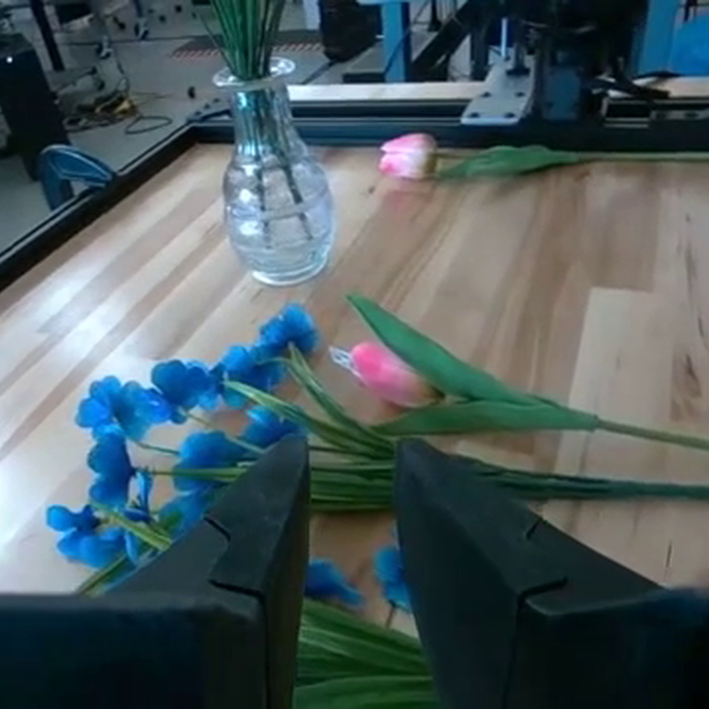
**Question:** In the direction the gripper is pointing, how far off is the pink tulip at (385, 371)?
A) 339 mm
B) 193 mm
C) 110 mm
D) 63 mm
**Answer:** B

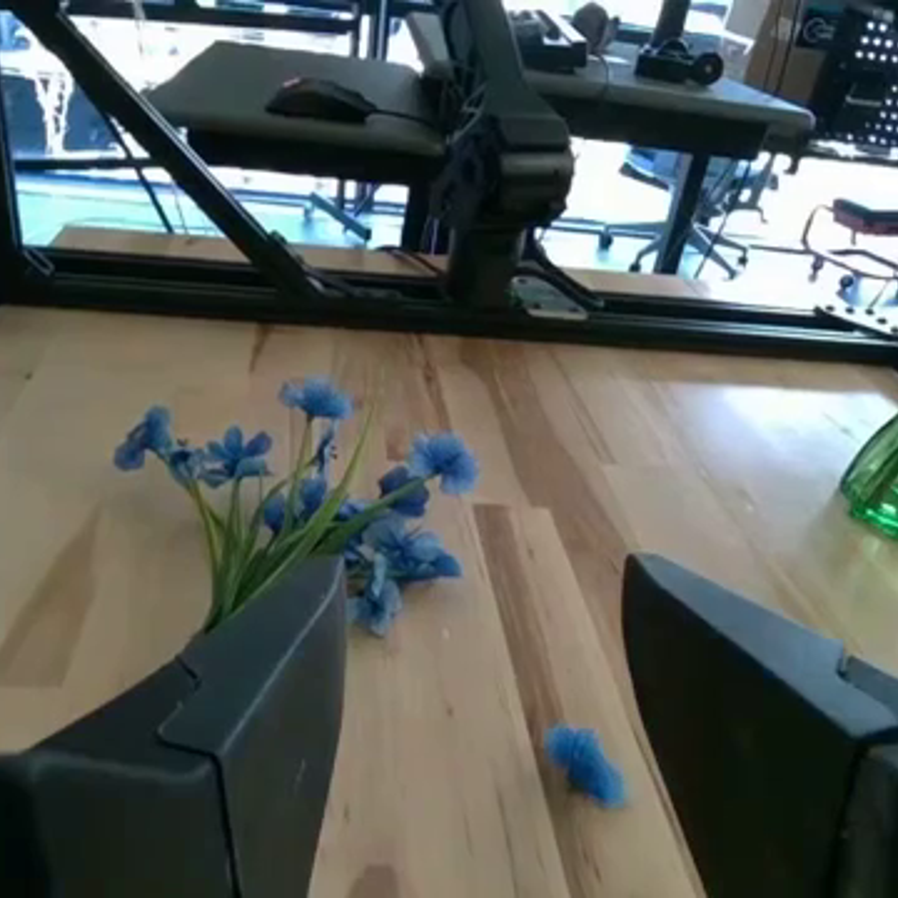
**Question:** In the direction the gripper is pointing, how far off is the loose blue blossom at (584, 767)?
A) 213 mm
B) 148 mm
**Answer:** B

